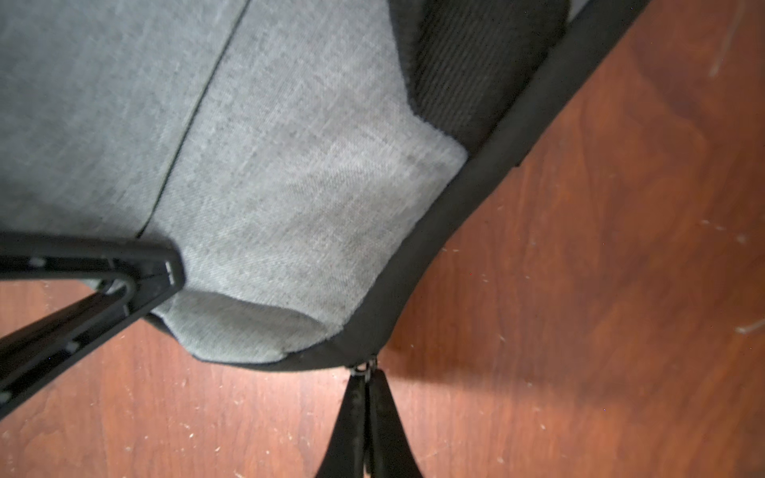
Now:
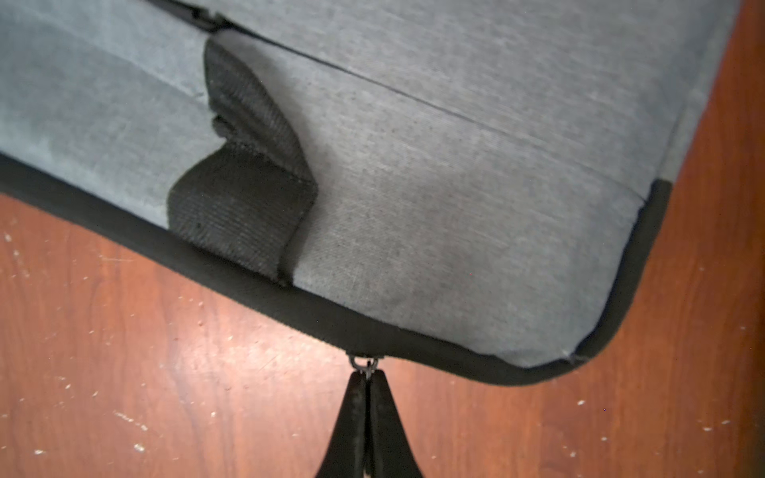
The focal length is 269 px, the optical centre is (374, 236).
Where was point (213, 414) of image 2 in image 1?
out of view
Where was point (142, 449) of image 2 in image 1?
out of view
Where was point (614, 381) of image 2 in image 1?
out of view
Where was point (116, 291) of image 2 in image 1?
hidden
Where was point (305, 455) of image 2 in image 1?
out of view
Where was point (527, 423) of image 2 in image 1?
out of view
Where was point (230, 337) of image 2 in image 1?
hidden
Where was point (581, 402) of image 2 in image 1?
out of view
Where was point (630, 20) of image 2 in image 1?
out of view
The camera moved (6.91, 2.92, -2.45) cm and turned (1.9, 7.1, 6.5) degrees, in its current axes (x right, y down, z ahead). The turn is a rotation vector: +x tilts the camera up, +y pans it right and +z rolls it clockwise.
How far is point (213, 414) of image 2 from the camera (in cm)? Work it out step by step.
In image 1: out of view, so can't triangulate
Depth: about 14.4 cm
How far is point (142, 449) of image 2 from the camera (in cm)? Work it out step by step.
In image 1: out of view, so can't triangulate
Depth: about 14.7 cm
